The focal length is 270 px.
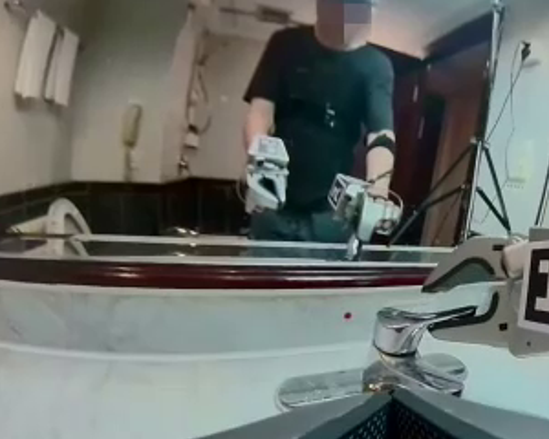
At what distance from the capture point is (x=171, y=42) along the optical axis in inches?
61.39

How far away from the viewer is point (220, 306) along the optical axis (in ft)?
1.179

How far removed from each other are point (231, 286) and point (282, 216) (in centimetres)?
69.6

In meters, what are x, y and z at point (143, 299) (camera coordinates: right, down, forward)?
(-0.166, 0.093, 0.351)

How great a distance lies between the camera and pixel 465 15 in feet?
4.606

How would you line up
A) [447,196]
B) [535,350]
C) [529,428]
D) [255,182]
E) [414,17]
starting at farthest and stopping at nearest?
[414,17] → [447,196] → [255,182] → [535,350] → [529,428]

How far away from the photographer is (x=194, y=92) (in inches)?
81.19

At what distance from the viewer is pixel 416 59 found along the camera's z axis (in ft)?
5.828

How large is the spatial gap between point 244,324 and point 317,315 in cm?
9.9

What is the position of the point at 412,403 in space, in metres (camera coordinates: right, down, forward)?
(0.044, 0.066, 0.077)

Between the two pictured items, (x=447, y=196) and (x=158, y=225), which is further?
(x=158, y=225)

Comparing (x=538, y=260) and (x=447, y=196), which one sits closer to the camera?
(x=538, y=260)

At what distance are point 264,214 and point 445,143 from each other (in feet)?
5.179

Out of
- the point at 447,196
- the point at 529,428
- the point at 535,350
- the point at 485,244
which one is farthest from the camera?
the point at 447,196

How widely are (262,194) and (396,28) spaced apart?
1.876m

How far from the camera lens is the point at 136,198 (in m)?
1.695

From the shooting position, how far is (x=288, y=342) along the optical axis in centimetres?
37.7

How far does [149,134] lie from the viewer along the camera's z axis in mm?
1637

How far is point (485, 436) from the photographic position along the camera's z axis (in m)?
0.046

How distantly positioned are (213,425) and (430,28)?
2.423 m

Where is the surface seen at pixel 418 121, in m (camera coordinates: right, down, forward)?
(1.013, -0.773, 1.842)

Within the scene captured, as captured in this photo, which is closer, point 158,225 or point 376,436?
point 376,436

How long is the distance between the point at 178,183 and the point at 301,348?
1827 mm
